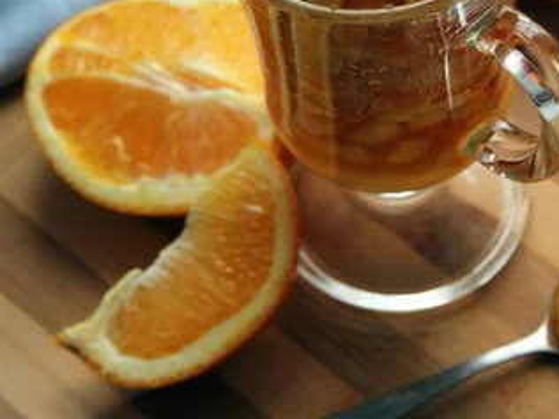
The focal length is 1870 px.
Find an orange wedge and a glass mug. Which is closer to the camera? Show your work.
Orange wedge: at (149, 99), depth ~ 48.4 cm
Glass mug: at (407, 105), depth ~ 41.8 cm
Compare the depths: 41.8 < 48.4
Closer: glass mug
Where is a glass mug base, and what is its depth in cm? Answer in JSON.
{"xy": [407, 239], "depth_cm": 48.2}
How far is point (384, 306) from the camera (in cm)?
46.7
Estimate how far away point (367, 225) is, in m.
0.485
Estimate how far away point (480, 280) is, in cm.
46.7
